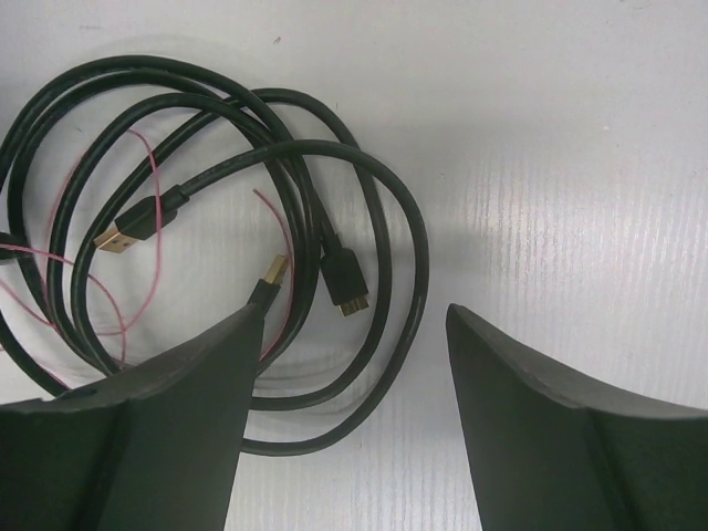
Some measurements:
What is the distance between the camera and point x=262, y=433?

20.2 cm

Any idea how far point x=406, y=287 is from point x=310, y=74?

9.9 cm

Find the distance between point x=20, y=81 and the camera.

20.3 cm

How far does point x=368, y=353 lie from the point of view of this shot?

18.4 cm

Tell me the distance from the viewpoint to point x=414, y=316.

18.1 cm

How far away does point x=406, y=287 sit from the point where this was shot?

18.5 cm

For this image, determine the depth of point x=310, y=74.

18.5 cm

